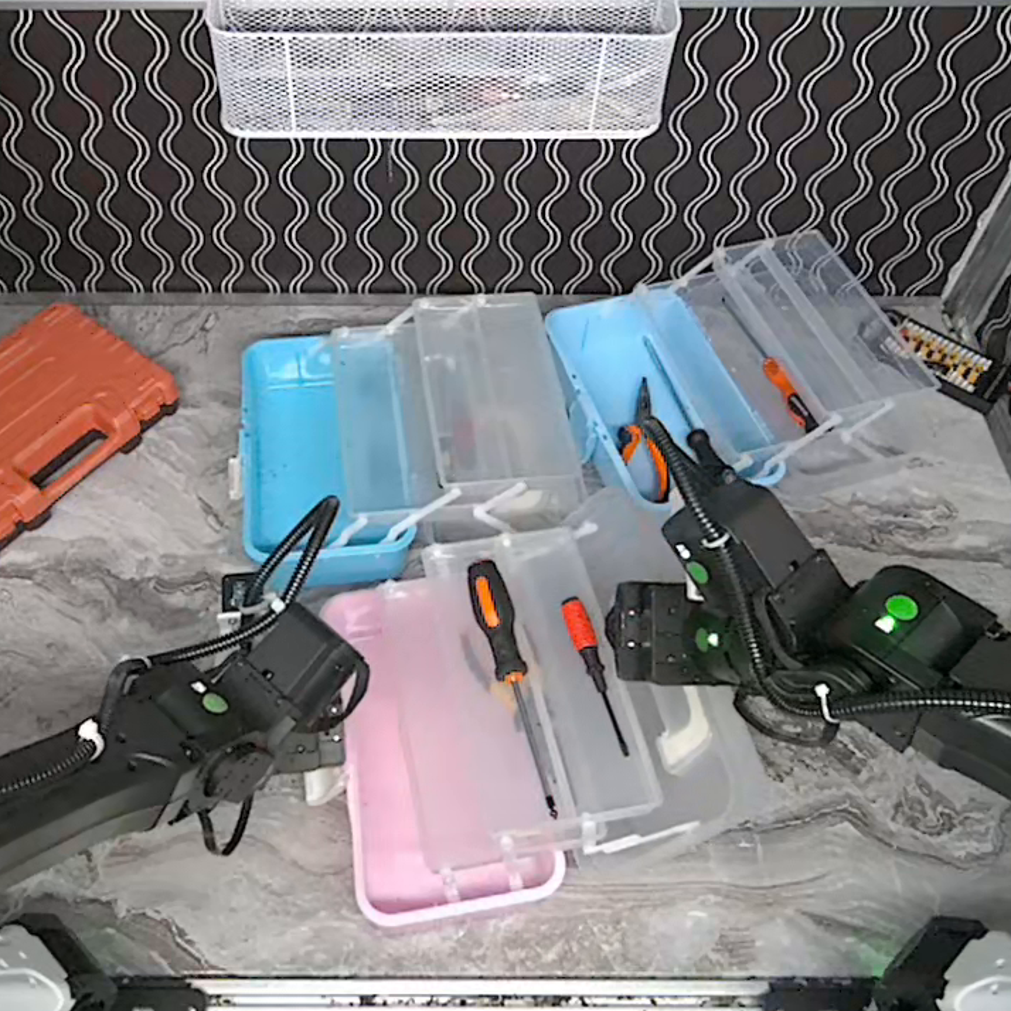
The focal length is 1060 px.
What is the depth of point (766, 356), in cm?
105.9
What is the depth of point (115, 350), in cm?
111.2
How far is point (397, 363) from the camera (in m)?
1.077
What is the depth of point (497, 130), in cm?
92.8
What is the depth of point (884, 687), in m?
0.520
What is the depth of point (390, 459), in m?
1.013
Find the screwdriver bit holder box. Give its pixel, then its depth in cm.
(963, 368), 113.6 cm
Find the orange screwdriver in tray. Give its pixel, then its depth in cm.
(772, 370), 103.2 cm
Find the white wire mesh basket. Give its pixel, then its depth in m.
(400, 48), 0.612 m
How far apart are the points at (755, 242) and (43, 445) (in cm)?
75.6
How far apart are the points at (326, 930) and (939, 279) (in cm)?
98.7
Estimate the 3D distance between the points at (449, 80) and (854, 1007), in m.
0.817
